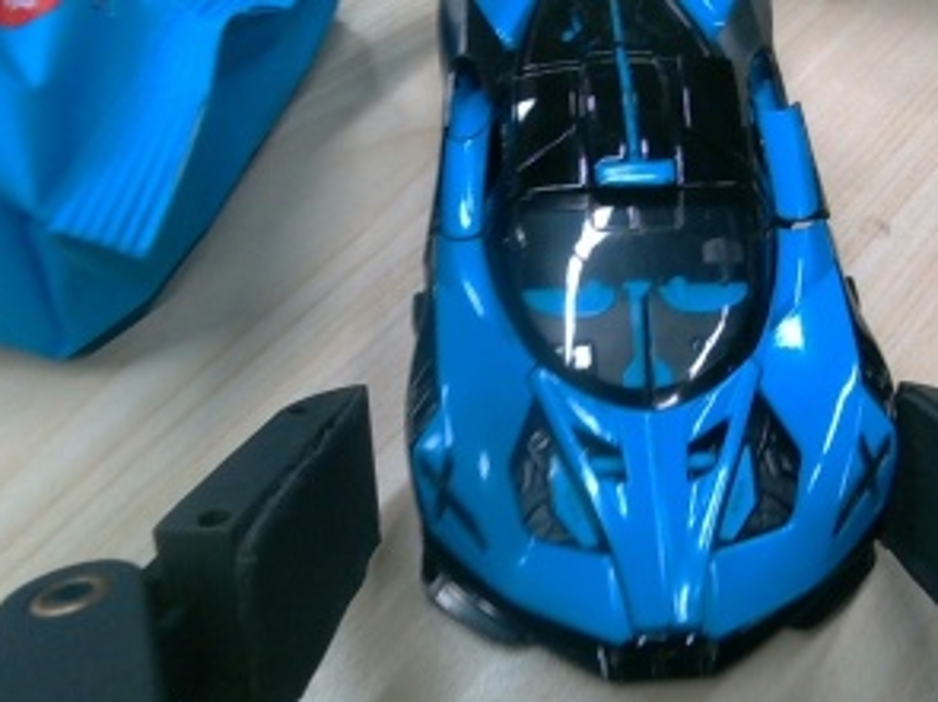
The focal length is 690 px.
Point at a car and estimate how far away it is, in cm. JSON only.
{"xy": [650, 436], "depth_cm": 9.3}
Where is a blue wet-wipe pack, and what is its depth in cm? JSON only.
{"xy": [84, 109], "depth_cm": 9.6}
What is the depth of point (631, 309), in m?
0.100
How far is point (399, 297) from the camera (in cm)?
13.1
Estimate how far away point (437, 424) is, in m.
0.091
